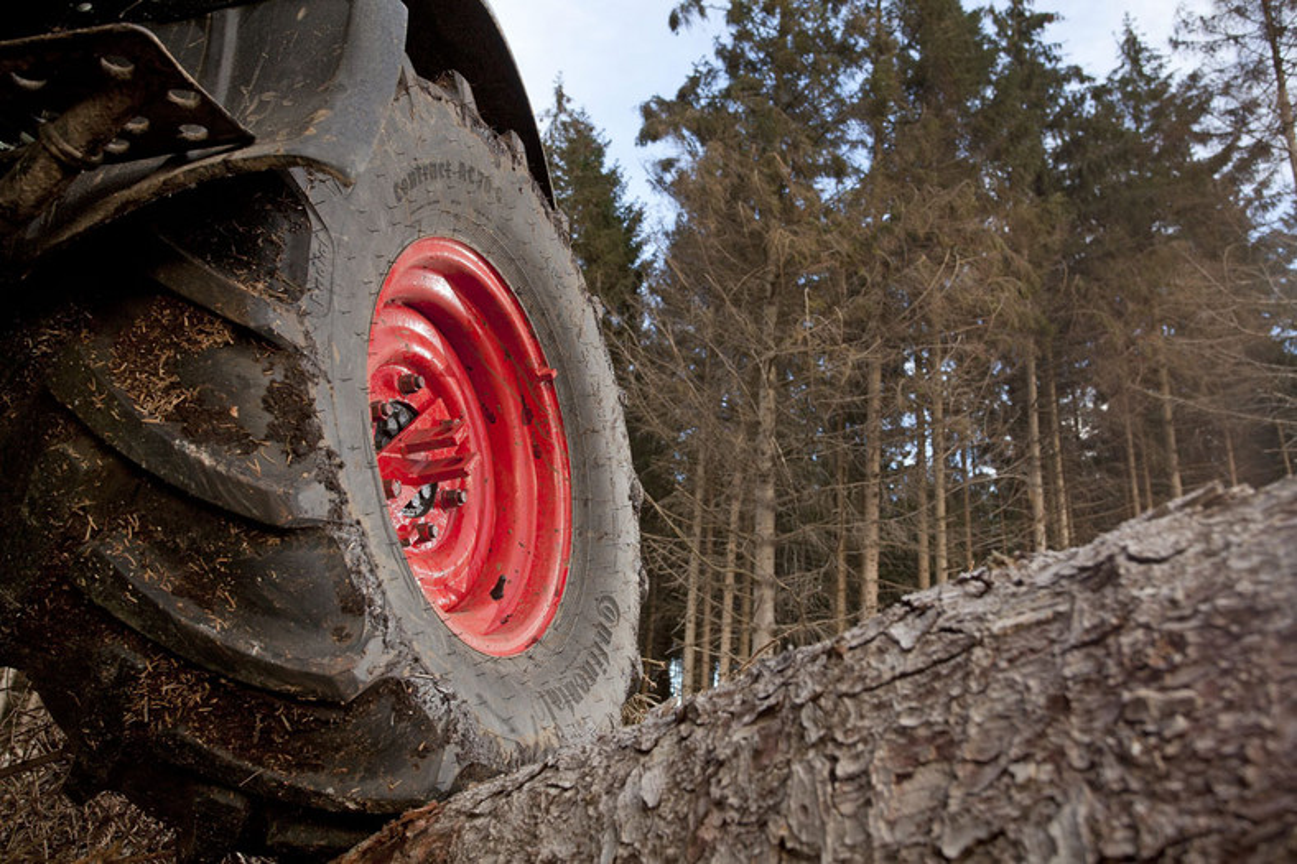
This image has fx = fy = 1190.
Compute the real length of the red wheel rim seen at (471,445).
About 0.97 meters

